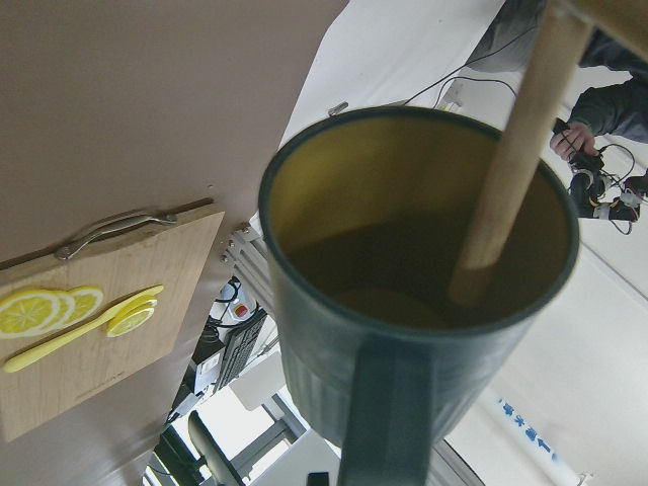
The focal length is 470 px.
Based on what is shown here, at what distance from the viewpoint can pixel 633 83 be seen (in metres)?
1.175

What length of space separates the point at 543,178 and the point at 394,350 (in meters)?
0.076

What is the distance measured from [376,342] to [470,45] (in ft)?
3.434

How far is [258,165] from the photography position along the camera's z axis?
539mm

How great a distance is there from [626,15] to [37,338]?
1.685 feet

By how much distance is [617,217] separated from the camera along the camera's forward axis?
923 millimetres

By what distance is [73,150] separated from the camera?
13.44 inches

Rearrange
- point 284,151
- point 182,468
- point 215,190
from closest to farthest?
point 284,151
point 215,190
point 182,468

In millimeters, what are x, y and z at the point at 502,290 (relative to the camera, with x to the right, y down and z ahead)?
(58, 14, 154)

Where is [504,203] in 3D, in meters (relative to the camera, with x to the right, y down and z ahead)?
(0.052, -0.012, 0.136)

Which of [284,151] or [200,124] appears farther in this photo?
[200,124]

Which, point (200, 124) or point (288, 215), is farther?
point (200, 124)

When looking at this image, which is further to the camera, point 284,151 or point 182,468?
point 182,468

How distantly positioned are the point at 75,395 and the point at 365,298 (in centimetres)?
57.4

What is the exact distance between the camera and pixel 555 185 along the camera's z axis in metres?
0.138

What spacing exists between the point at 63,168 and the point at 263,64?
18.7 centimetres

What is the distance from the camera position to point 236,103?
1.417 ft

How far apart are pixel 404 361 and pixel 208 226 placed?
17.87 inches

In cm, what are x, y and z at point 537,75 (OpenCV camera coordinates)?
(5.0, -4.0, 11.2)

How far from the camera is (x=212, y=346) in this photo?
1.101 meters

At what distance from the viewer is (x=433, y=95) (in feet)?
3.503

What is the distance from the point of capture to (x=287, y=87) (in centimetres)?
46.7

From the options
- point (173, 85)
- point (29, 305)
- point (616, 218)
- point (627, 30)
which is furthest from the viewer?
point (616, 218)
